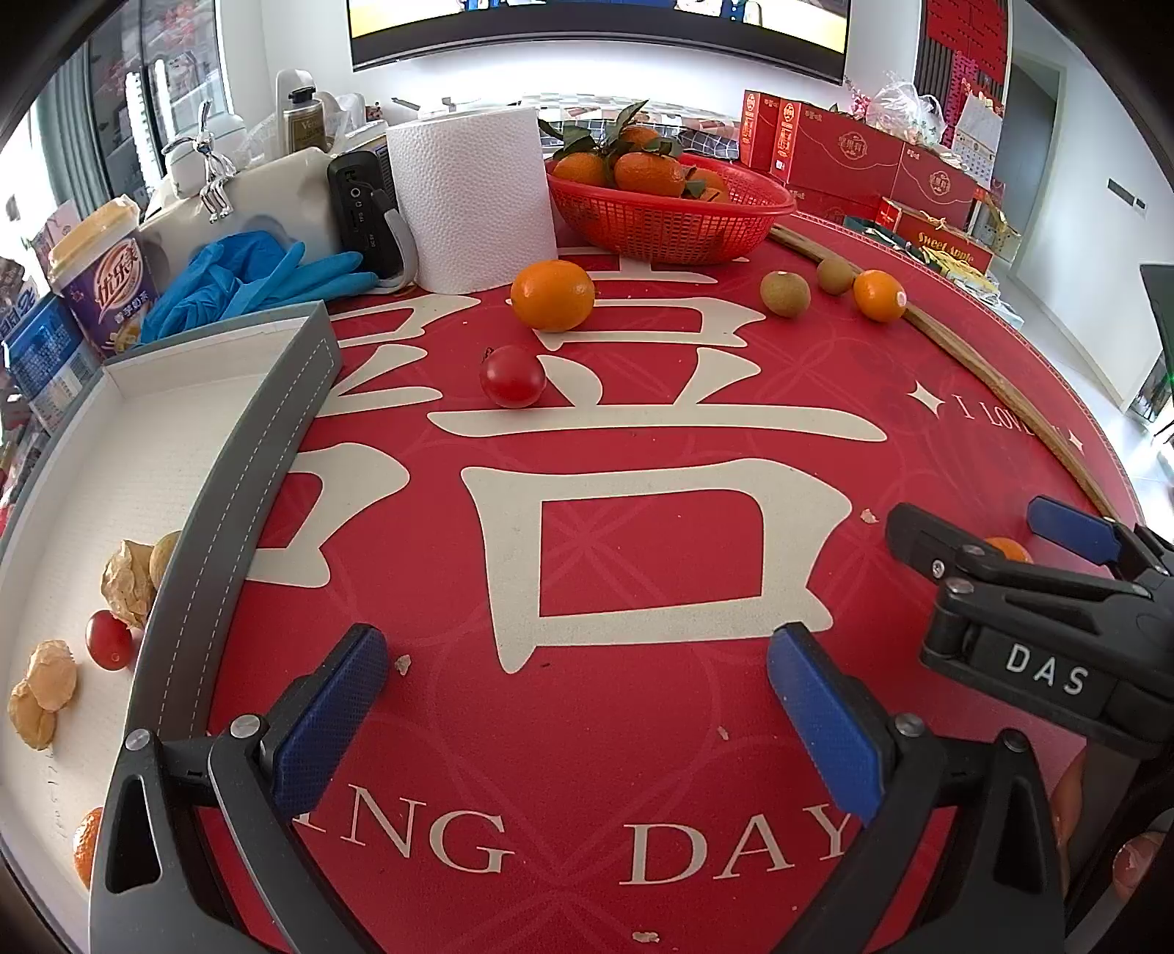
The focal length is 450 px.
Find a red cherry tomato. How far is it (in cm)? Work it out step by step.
Pixel: (511, 372)
Opposite edges: (480, 377), (546, 377)
Span in the image = 546 - 480 = 66 px
True span ~ 2.4 cm
Distance from the camera = focal length * true span / span in the image = 450 * 2.4 / 66 = 16.4 cm
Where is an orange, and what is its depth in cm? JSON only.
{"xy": [552, 296], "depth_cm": 17.4}
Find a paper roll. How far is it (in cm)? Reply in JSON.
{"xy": [470, 173], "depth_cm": 16.8}
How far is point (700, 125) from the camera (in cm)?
106.0
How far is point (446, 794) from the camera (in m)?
0.090
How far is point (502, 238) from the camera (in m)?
0.202
